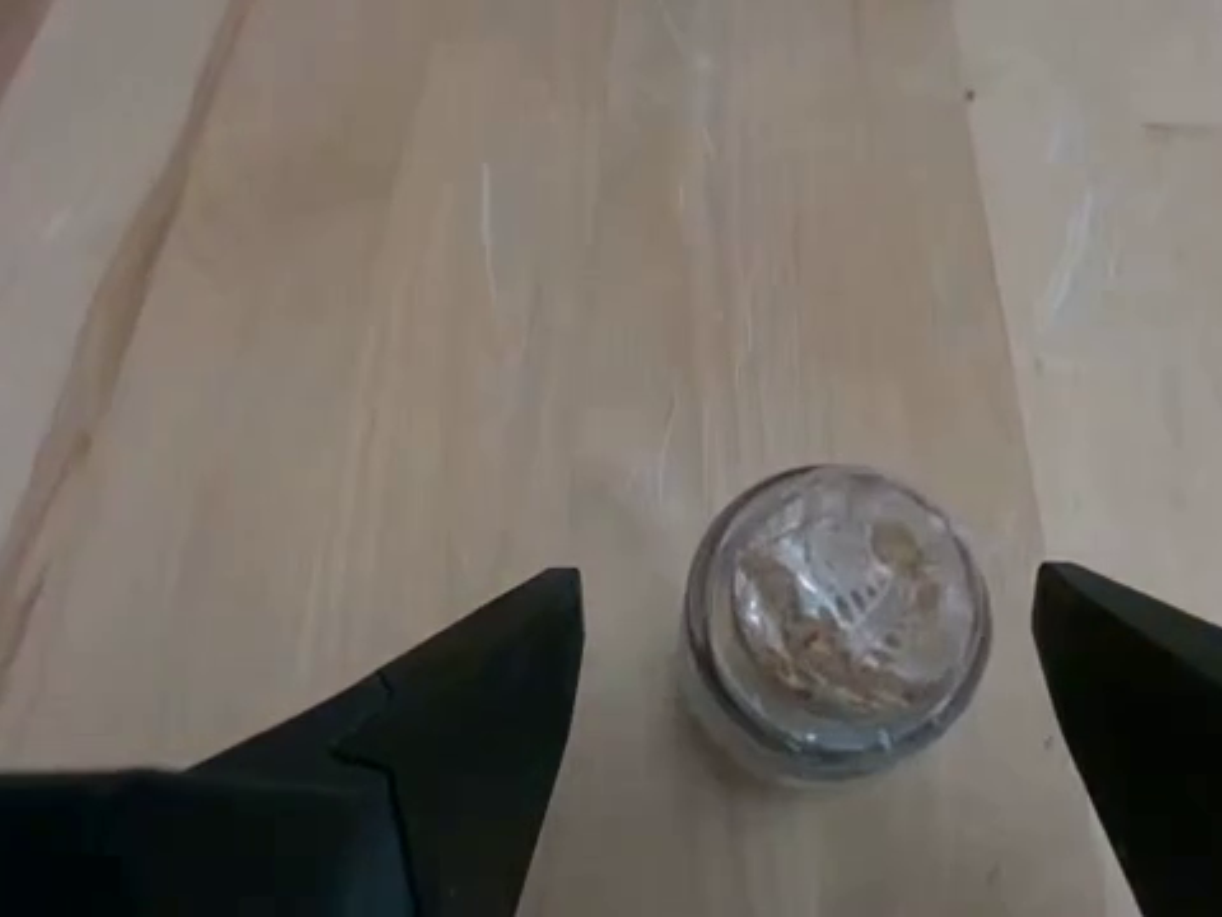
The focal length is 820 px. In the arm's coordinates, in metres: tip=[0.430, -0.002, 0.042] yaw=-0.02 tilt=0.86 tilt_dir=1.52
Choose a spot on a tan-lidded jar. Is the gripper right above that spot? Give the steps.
Tan-lidded jar: pixel (833, 597)
Spot straight below the gripper: (805, 602)
Offset right in the image ≈ 0.002 m
Offset up in the image ≈ -0.003 m
Image right, in the arm's axes = (cos(yaw), sin(yaw)) = (cos(-0.02), sin(-0.02)) = (1.000, -0.020)
Image up, in the arm's axes = (-sin(yaw), cos(yaw)) = (0.020, 1.000)
Move = offset right · image right + offset up · image up = 0.002 · (1.000, -0.020) + (-0.003) · (0.020, 1.000) = (0.002, -0.003) m
Target = tip + move = (0.430, -0.002) + (0.002, -0.003) = (0.432, -0.005) m
Distance to move = √(0.002² + (-0.003)²) = 0.004 m
Lined up (within 0.02 m)? 0.004 < 0.02, so yes
